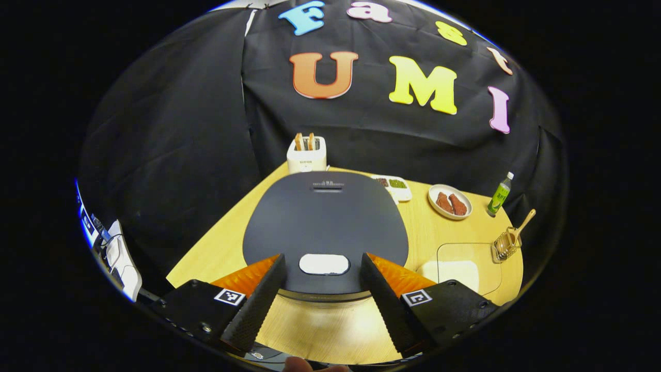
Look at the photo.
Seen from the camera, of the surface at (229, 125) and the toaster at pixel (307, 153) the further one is the surface at (229, 125).
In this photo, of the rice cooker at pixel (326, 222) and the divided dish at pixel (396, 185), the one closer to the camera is the rice cooker.
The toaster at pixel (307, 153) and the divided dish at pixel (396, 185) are 35.0cm apart.
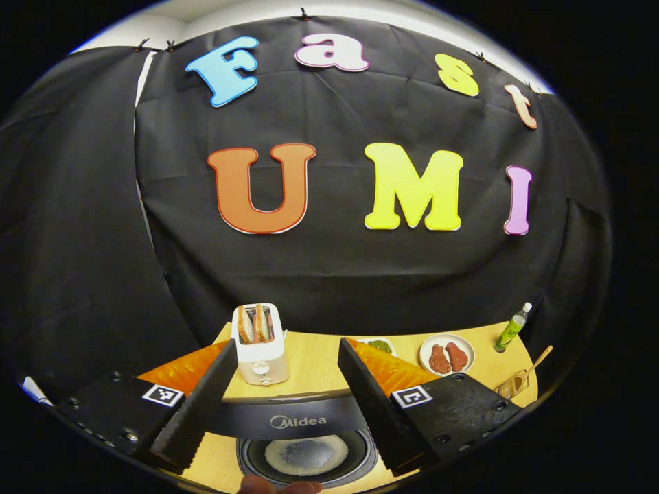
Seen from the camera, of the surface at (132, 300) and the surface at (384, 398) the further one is the surface at (132, 300).
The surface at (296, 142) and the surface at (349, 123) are 16.4cm apart.
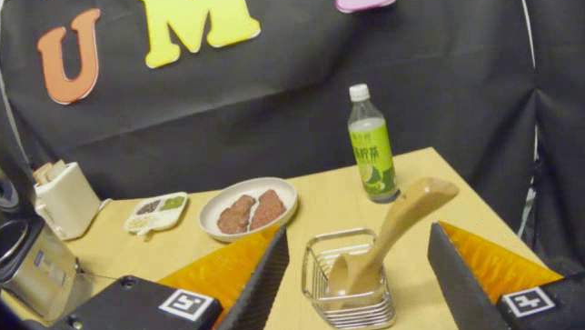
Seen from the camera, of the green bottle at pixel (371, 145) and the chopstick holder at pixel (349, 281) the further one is the green bottle.
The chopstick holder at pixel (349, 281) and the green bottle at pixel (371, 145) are 25.9cm apart.
